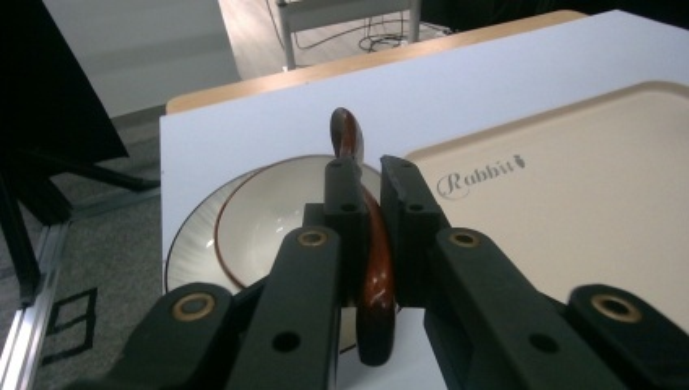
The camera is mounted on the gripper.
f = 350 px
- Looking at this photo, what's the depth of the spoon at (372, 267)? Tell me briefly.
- The spoon at (372, 267) lies at roughly 8.6 centimetres from the camera.
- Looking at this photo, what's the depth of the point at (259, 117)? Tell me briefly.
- The point at (259, 117) lies at roughly 44.1 centimetres from the camera.
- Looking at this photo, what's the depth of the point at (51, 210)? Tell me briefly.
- The point at (51, 210) lies at roughly 122.4 centimetres from the camera.
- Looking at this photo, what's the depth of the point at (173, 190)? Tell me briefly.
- The point at (173, 190) lies at roughly 34.9 centimetres from the camera.
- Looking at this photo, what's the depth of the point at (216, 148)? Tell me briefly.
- The point at (216, 148) lies at roughly 39.8 centimetres from the camera.
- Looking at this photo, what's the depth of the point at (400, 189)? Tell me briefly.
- The point at (400, 189) lies at roughly 9.3 centimetres from the camera.
